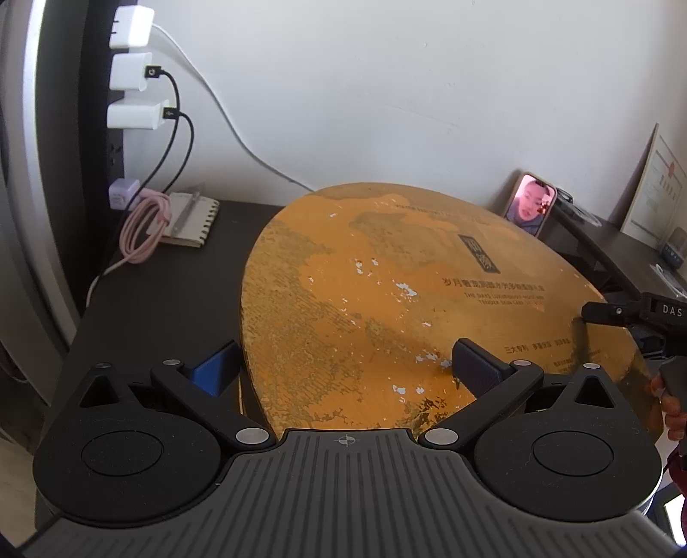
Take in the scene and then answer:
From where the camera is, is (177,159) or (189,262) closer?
(189,262)

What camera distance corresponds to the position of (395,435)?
6.2 cm

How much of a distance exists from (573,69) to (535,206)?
0.926 ft

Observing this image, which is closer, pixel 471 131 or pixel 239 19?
pixel 239 19

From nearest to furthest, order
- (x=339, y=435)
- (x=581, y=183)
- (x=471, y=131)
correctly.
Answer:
(x=339, y=435), (x=471, y=131), (x=581, y=183)

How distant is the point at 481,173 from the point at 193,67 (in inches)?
18.90

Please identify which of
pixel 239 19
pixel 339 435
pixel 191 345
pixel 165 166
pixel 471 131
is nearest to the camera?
pixel 339 435

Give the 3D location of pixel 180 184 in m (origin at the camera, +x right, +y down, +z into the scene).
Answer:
(-0.255, -0.128, 0.418)

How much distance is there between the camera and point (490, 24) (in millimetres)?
334

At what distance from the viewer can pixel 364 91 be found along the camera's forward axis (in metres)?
0.392

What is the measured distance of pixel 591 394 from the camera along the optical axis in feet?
0.244

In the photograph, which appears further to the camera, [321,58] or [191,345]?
[321,58]

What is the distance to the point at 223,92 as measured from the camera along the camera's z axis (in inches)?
13.83

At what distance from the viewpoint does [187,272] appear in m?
0.319

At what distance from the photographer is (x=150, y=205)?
32.5 centimetres

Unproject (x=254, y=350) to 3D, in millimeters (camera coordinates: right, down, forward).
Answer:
(-39, 32, 121)

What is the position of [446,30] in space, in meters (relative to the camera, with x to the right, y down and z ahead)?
(0.132, -0.334, 0.341)

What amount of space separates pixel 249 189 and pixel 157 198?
0.160 m

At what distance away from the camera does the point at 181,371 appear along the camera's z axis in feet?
0.296

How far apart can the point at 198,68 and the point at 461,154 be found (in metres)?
0.416

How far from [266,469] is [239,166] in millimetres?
445

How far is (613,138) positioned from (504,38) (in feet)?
1.260

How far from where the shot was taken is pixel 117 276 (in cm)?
28.1
